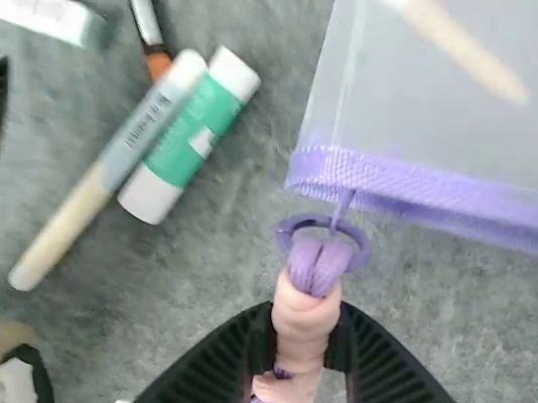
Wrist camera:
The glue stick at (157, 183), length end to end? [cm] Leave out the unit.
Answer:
8.2
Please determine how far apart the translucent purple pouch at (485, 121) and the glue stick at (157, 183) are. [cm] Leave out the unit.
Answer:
14.8
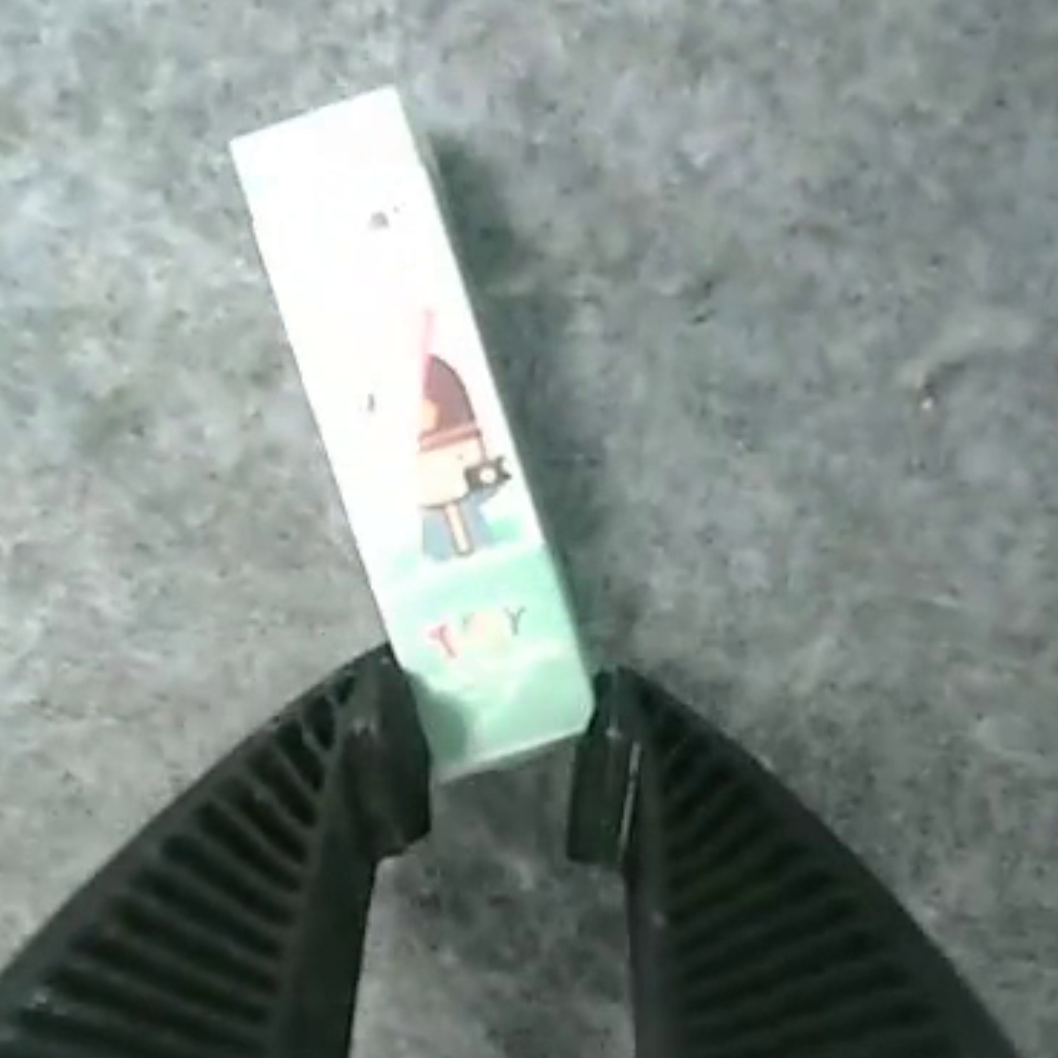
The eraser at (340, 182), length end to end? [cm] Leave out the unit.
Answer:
5.8
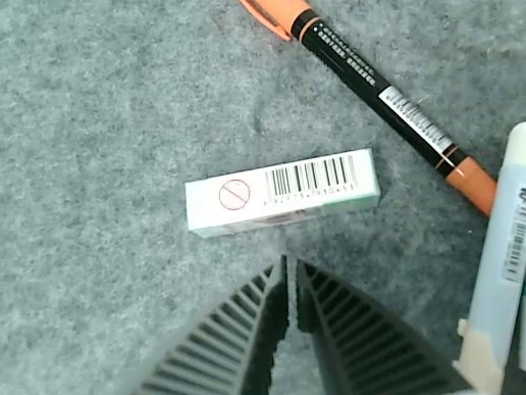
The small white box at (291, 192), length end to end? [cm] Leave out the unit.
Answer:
5.9
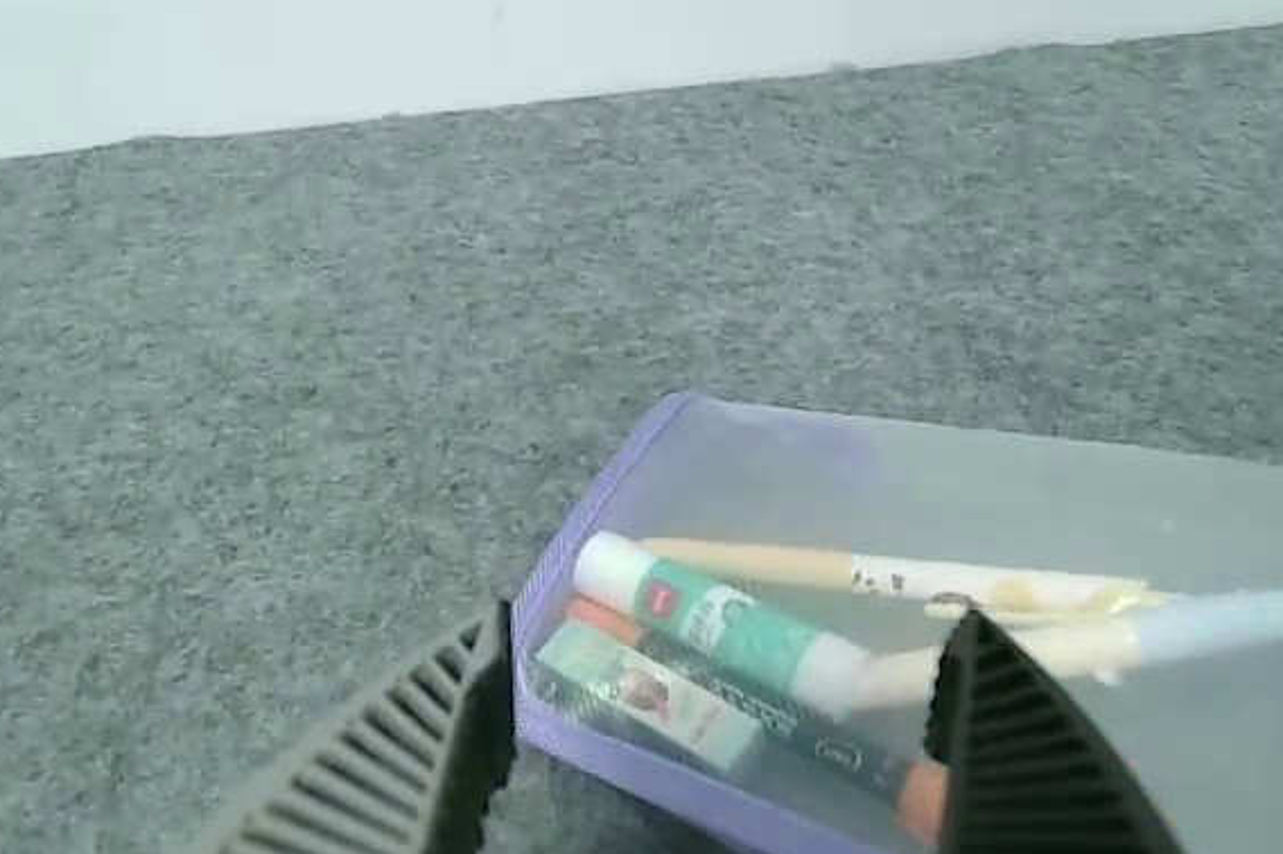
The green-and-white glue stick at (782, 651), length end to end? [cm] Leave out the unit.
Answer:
8.2
